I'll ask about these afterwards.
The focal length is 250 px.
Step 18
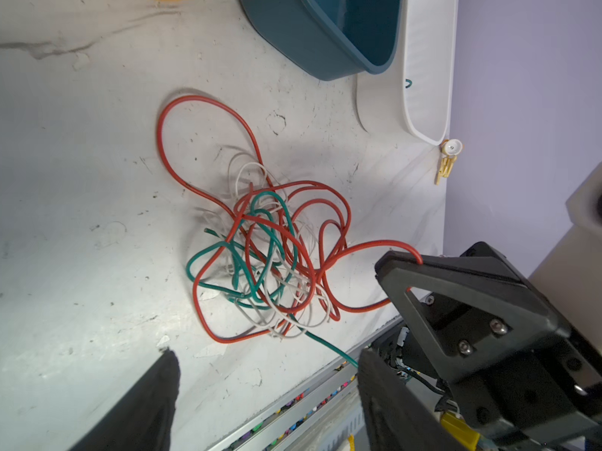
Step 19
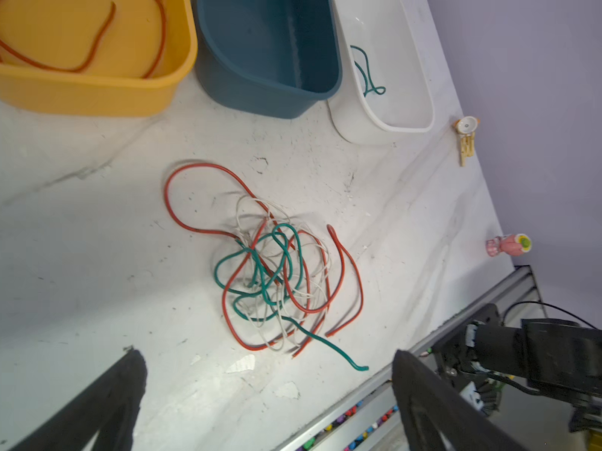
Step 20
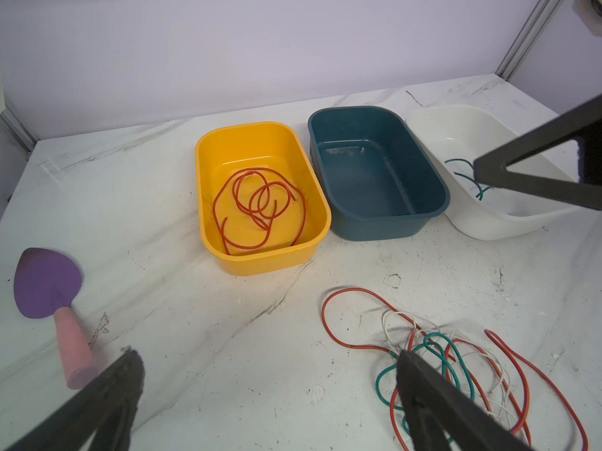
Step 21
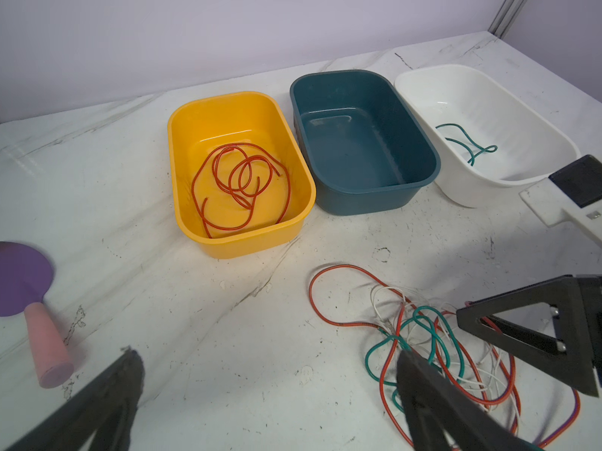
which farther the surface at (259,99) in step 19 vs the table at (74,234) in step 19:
the surface at (259,99) in step 19
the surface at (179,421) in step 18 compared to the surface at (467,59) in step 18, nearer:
the surface at (179,421) in step 18
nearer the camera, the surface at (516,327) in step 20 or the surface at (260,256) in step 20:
the surface at (260,256) in step 20
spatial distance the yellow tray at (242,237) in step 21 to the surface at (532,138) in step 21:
442 mm
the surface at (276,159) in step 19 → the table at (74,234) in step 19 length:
209 mm
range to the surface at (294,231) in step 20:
379 mm
